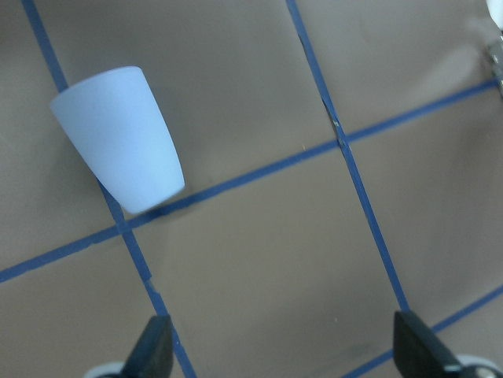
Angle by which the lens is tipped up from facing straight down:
12 deg
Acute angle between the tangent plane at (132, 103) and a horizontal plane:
26 deg
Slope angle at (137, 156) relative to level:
10 deg
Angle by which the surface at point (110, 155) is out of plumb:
60 deg
